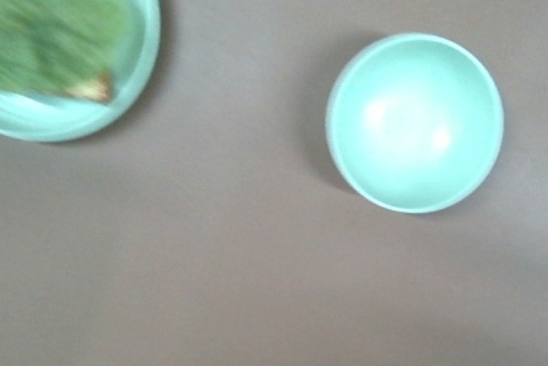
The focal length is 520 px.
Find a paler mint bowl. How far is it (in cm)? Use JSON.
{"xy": [414, 123], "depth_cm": 44.2}
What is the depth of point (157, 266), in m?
0.467
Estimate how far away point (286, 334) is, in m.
0.490
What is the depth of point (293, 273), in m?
0.477
